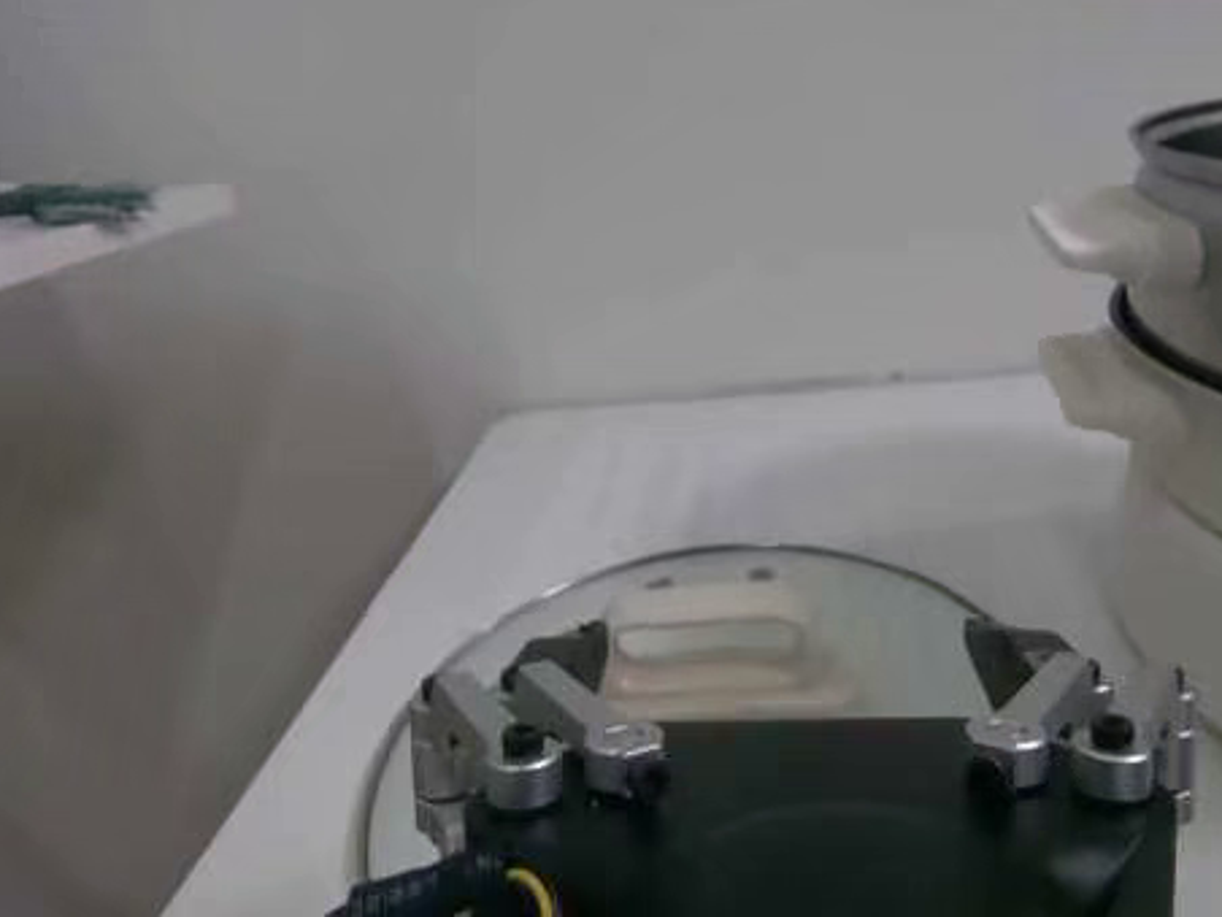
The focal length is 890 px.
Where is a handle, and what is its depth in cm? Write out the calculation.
Pixel: (1109, 233)
Edge pixels: (1033, 229), (1197, 240)
Apparent span = √((1197 - 1033)² + (240 - 229)²) = 164 px
Physical span ≈ 6.0 cm
Distance from the camera = focal length × physical span / apparent span = 890 × 6.0 / 164 = 32.6 cm
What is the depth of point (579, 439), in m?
0.661
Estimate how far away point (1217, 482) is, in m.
0.305
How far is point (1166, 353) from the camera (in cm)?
31.9
